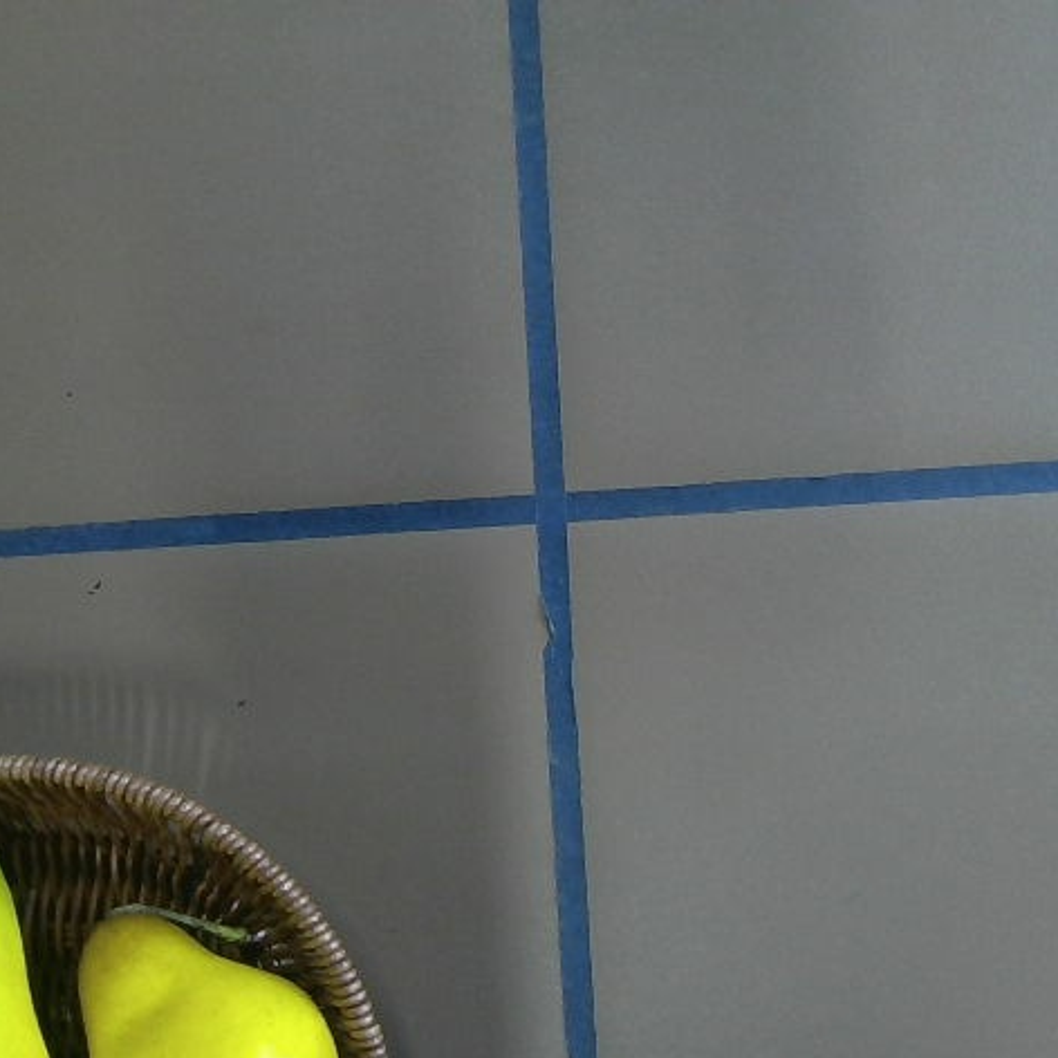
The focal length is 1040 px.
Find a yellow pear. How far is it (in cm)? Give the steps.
Location: (171, 1007)
Edges: (79, 992), (303, 992)
Span in pixels = 303 - 79 = 224 px
Real span ≈ 6.6 cm
Distance from the camera = focal length * real span / span in pixels = 1040 * 6.6 / 224 = 30.6 cm
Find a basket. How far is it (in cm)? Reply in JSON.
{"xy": [86, 839], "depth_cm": 33.7}
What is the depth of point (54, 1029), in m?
0.340
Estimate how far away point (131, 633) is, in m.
0.355
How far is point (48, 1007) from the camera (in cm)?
34.2
